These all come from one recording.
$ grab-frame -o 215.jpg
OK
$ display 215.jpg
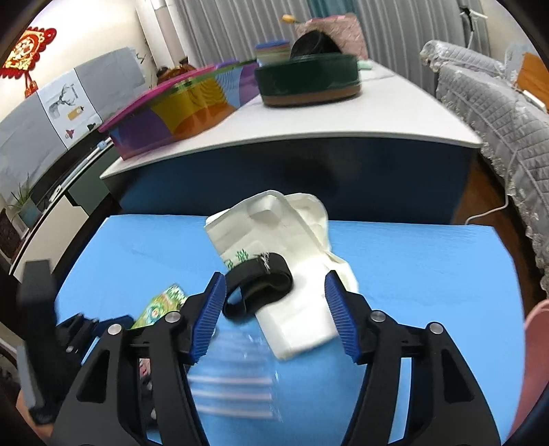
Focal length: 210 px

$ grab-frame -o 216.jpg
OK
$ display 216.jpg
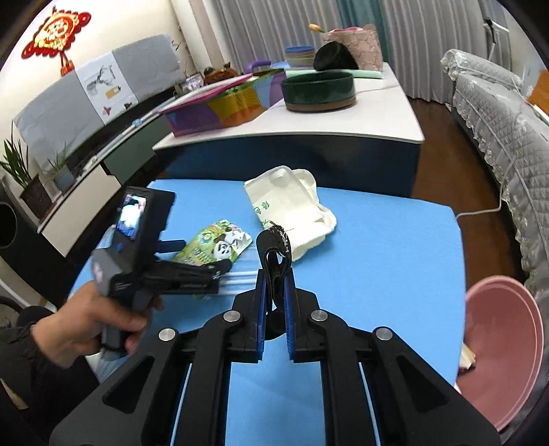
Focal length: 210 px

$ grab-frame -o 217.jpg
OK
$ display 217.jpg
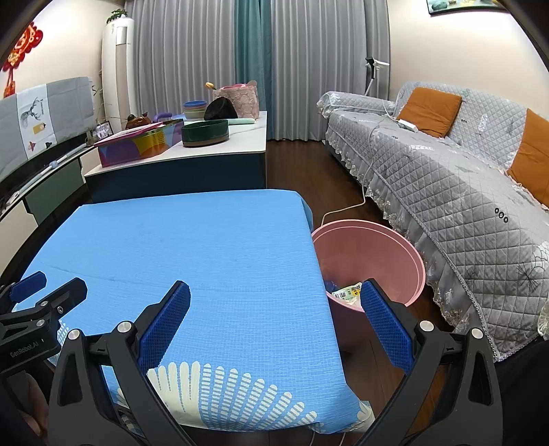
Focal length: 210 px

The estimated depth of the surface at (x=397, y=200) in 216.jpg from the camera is 28.0 centimetres.
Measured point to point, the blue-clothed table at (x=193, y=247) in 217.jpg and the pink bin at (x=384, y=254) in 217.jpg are 41.5 centimetres apart.
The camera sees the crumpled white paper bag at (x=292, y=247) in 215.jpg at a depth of 18.1 centimetres.
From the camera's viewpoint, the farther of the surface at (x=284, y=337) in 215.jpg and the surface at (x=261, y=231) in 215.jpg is the surface at (x=261, y=231) in 215.jpg.
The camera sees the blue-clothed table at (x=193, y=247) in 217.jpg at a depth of 34.5 centimetres.
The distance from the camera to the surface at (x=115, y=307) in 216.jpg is 14.1 centimetres.
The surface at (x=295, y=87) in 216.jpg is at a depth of 30.8 centimetres.
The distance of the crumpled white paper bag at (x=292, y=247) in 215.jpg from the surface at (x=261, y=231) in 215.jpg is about 3.0 centimetres.
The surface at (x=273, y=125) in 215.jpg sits 19.3 centimetres from the camera.
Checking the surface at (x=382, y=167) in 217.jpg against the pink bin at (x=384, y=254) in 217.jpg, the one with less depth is the pink bin at (x=384, y=254) in 217.jpg.
